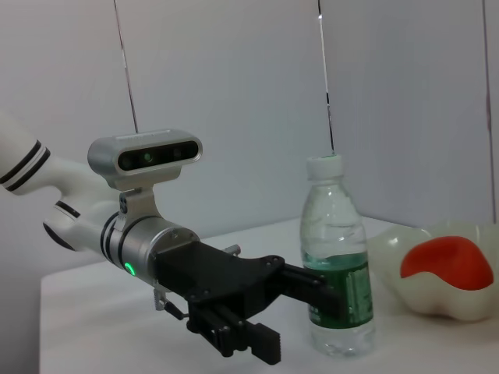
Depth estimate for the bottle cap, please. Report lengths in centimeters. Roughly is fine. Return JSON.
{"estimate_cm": 40}
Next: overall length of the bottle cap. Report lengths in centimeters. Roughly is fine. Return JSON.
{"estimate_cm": 3}
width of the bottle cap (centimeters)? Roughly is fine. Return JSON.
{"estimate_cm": 2}
